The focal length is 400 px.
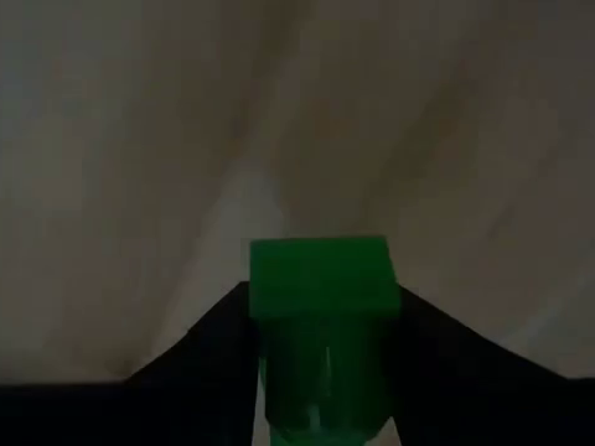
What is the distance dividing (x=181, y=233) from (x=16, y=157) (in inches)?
2.60

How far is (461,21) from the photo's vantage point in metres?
0.118

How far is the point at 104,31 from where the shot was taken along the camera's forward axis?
12.3 centimetres

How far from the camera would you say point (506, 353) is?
0.066 metres

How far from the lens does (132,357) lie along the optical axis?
0.187 meters

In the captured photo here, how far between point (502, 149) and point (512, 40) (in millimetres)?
33

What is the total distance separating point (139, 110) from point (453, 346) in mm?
119

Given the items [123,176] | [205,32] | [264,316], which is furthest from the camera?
[123,176]

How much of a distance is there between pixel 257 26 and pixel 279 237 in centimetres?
7.3

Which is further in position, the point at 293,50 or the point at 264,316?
the point at 293,50

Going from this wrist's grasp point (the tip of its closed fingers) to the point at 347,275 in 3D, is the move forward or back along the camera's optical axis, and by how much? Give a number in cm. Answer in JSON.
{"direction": "back", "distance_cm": 2.6}

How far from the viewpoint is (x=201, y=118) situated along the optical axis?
5.28 inches

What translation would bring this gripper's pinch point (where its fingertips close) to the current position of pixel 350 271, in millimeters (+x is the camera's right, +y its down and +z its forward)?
(5, -10, -25)

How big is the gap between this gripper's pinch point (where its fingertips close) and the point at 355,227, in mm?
47

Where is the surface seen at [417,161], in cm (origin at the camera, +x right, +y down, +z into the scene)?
(4.0, -2.1, 13.7)

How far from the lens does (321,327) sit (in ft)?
0.261

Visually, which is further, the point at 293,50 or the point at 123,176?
the point at 123,176

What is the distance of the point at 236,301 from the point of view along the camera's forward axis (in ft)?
0.282

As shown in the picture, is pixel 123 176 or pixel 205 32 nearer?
pixel 205 32

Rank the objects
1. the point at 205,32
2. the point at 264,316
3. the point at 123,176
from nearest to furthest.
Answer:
the point at 264,316 → the point at 205,32 → the point at 123,176

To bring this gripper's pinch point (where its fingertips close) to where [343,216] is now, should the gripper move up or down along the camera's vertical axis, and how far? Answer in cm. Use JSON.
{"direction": "up", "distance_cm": 2.3}

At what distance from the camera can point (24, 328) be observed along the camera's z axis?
0.183 metres

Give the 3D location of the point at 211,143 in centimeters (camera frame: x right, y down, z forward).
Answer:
(-3.0, -2.8, 13.8)

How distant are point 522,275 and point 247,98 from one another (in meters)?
0.121

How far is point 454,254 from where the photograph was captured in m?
0.153

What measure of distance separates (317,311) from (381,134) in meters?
0.075

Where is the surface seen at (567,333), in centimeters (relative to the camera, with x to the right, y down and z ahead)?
(11.0, 4.6, 16.7)
